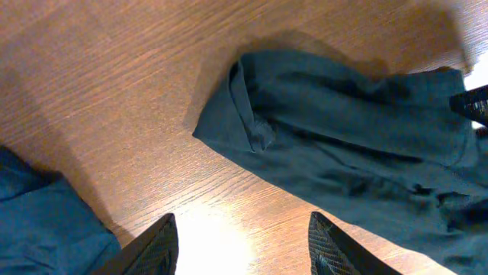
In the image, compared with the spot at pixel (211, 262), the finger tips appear higher.
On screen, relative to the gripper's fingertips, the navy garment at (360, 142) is higher.
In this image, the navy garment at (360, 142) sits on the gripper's right.
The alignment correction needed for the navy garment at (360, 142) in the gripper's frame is 0.12 metres right and 0.05 metres down.
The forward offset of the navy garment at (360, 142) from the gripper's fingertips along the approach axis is 0.16 metres.
